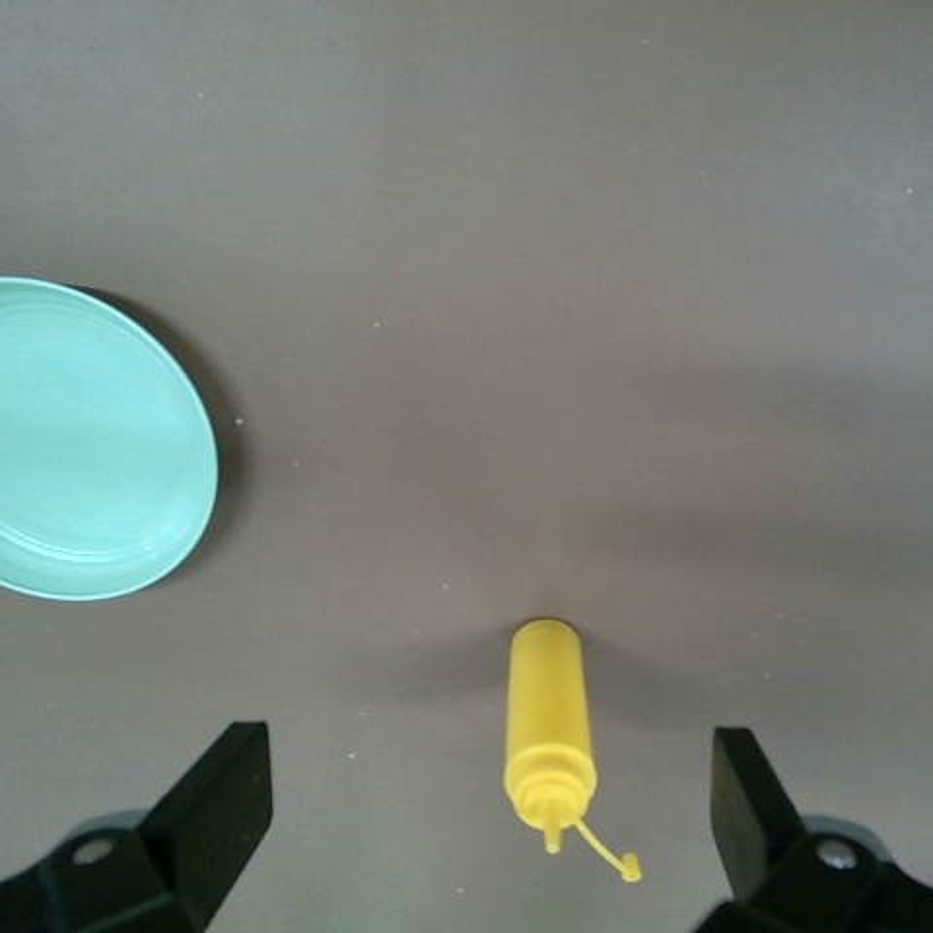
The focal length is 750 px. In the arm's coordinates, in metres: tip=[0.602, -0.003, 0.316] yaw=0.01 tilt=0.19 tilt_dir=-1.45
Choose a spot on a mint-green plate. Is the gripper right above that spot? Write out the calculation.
Mint-green plate: pixel (67, 432)
Spot straight below the gripper: (514, 414)
Error right in the image ≈ -0.275 m
Error up in the image ≈ -0.005 m
Image right, in the arm's axes = (cos(yaw), sin(yaw)) = (cos(0.01), sin(0.01)) = (1.000, 0.010)
Image up, in the arm's axes = (-sin(yaw), cos(yaw)) = (-0.010, 1.000)
Move = error right · image right + error up · image up = -0.275 · (1.000, 0.010) + (-0.005) · (-0.010, 1.000) = (-0.275, -0.008) m
Goal = tip + move = (0.602, -0.003) + (-0.275, -0.008) = (0.327, -0.011) m
Distance to move = √((-0.275)² + (-0.008)²) = 0.275 m
Lined up (within 0.02 m)? 0.275 ≥ 0.02, so no
